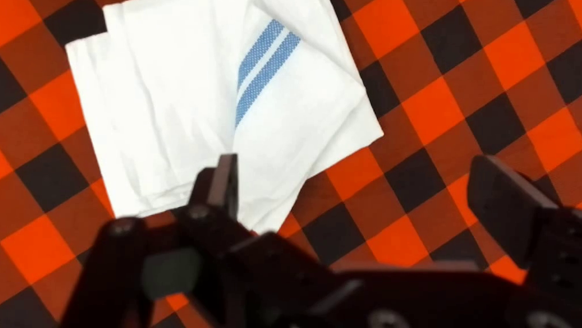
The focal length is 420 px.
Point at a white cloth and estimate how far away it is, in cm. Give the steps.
Position in the image: (176, 73)
Edge pixels: (93, 145), (357, 72)
Size in pixels = sqrt((357 - 93)^2 + (145 - 72)^2) = 274 px
True size ≈ 21.2 cm
Distance = focal length * true size / size in pixels = 420 * 21.2 / 274 = 32.5 cm
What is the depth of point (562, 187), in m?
0.37
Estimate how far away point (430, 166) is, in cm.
35.2
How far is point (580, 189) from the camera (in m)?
0.37
